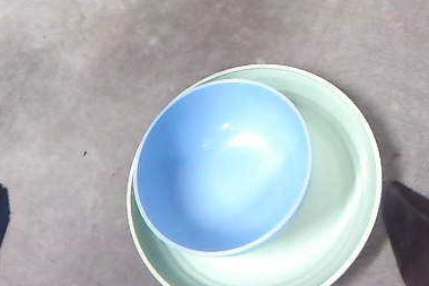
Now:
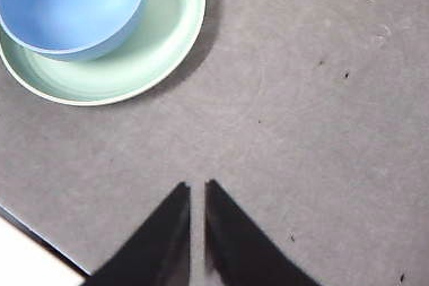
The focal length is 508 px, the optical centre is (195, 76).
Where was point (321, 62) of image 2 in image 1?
[395, 155]
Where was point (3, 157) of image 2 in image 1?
out of view
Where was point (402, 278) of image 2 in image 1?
out of view
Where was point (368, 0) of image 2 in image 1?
out of view
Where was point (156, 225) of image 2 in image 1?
on the gripper
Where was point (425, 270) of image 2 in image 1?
out of view
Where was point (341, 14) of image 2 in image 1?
[409, 93]
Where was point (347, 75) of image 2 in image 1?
out of view
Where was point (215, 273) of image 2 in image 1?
on the gripper
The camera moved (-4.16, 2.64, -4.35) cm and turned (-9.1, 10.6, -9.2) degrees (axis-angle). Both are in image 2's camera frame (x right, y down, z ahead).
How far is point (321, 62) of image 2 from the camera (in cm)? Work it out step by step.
Same point in image 1: (395, 155)
Lens distortion: small
Without the rotation = (395, 155) rotated by (9.1, -10.6, 9.2) degrees = (283, 93)
Shift in x = 283 - 321 = -38 px
Pixels from centre = 283 - 195 = 88 px
Depth = (focal length * move right - pixels from centre * move ahead) / shift = (508 * (-4.16) - 88 * (-4.35)) / (-38) = (-2113.28 - (-382.8)) / (-38) = -1730.48 / (-38) = 45.5 cm
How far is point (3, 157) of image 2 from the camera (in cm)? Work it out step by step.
Same point in image 1: out of view, so can't triangulate
Depth by eye ≈ 45.0 cm
